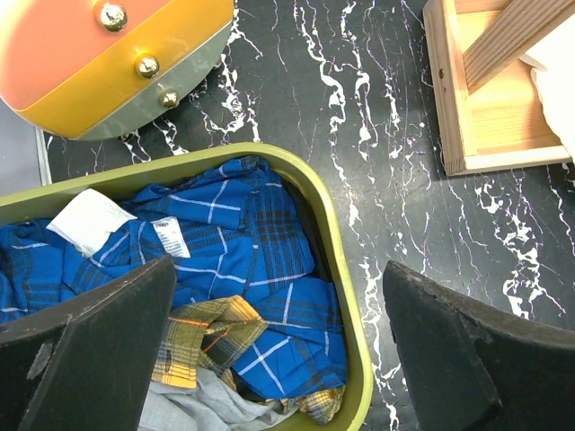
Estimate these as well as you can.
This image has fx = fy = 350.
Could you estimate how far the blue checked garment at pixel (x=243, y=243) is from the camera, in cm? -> 35.6cm from the camera.
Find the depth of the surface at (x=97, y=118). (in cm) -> Roughly 36.0cm.
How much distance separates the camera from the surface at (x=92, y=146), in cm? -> It's about 46.4cm away.
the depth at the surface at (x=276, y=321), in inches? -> It's 13.9in away.
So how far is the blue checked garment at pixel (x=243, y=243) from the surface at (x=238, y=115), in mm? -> Best guess: 200mm.
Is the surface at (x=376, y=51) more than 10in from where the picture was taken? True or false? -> True.
